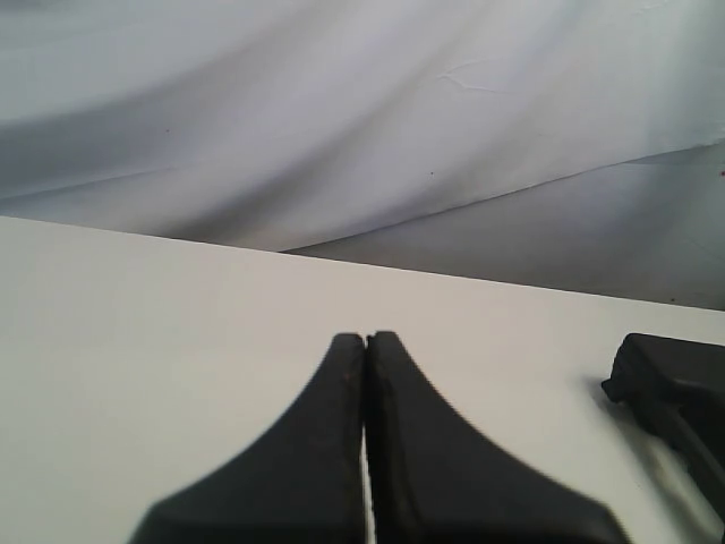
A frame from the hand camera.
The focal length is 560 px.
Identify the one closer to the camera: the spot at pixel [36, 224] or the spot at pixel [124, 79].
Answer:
The spot at pixel [36, 224].
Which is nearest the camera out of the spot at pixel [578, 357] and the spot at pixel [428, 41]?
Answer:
The spot at pixel [578, 357].
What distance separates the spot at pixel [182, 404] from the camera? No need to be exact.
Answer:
43 cm.
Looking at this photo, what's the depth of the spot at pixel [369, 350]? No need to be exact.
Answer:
11 cm.
